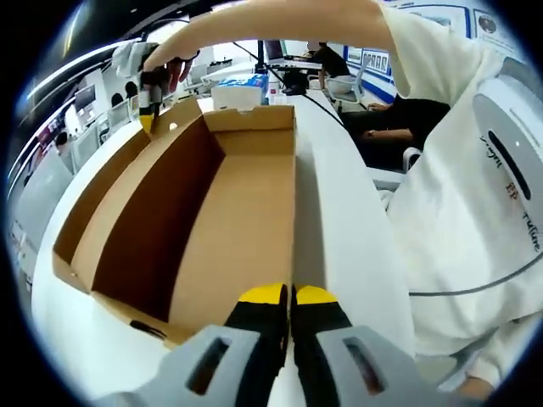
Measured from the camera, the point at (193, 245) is 18.5 centimeters away.
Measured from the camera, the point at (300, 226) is 21.1 centimeters away.
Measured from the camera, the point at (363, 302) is 14.8 centimeters away.
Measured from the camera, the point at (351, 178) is 26.7 centimeters away.
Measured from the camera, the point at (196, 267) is 16.8 centimeters away.
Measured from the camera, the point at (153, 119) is 23.5 centimeters away.
